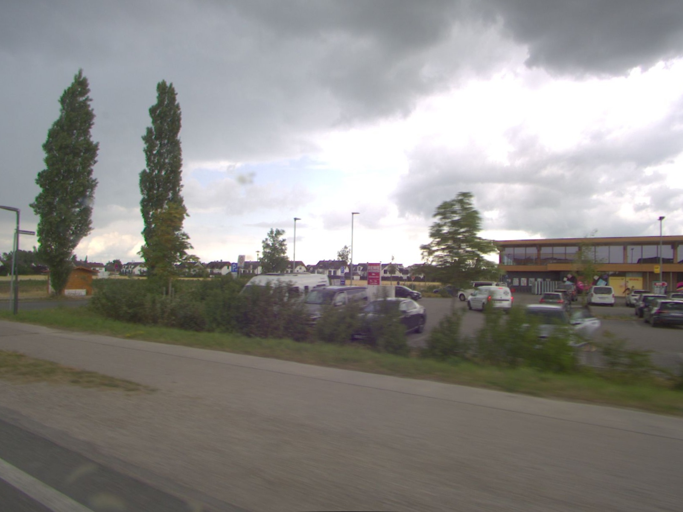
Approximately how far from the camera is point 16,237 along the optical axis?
18421 millimetres

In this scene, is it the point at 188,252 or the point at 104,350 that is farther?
the point at 188,252

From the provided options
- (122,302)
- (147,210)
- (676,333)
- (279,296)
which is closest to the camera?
(279,296)

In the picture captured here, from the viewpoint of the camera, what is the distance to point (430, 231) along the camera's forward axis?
1264cm

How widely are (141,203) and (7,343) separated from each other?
26950 mm

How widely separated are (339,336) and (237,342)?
11.5ft

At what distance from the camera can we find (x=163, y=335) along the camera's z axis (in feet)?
36.5

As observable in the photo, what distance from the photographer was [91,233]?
29.7 metres

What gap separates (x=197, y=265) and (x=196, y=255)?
1.50 ft

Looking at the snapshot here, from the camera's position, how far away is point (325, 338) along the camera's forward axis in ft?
41.3

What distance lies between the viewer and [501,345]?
9586 mm

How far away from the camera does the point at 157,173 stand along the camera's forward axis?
35333 mm

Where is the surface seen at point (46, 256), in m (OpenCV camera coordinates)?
(-19.89, 0.07, 28.58)

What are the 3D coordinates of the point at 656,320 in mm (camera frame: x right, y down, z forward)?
(16325, 3228, 21409)

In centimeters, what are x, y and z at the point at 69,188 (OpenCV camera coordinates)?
(-1861, -444, 2903)

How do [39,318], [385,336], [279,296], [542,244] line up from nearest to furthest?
[385,336] < [279,296] < [39,318] < [542,244]

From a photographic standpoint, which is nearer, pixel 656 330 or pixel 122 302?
pixel 122 302

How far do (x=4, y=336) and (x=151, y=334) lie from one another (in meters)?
3.74

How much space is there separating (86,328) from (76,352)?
14.6 feet

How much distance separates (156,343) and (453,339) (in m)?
7.34

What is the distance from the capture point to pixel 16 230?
18372 millimetres

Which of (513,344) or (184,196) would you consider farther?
(184,196)

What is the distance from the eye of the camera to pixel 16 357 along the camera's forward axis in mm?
7543
